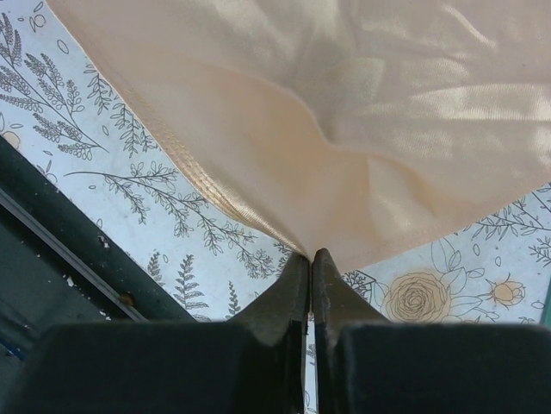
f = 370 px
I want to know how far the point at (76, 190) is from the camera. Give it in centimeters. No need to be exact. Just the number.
23
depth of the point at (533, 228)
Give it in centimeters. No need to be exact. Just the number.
20
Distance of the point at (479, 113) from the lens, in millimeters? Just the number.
194
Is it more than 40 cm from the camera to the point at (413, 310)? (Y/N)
N.
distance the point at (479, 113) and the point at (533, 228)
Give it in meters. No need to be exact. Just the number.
0.07
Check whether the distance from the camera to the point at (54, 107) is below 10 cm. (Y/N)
N.
